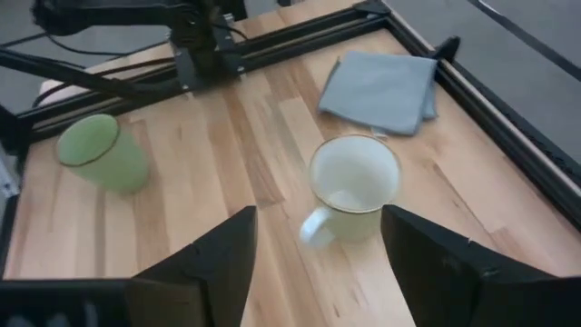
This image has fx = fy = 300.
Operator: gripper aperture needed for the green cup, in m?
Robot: 0.081 m
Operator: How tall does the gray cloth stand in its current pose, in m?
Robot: 0.024 m
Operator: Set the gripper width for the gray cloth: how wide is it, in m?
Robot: 0.177 m
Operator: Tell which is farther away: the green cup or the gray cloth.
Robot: the gray cloth
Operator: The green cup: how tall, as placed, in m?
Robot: 0.104 m
